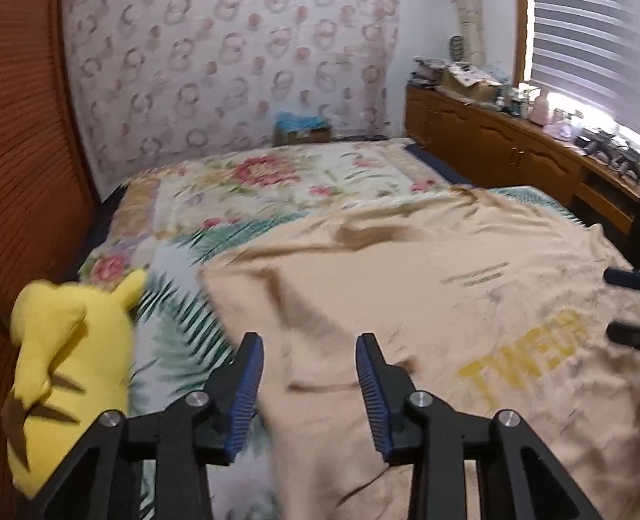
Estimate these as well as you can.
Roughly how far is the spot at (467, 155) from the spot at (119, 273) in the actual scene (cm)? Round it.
188
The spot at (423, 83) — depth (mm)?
1852
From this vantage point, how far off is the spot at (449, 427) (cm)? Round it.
6
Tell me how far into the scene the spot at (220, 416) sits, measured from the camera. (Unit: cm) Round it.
7
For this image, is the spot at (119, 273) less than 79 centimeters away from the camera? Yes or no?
Yes.
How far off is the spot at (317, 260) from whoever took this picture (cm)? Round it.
31
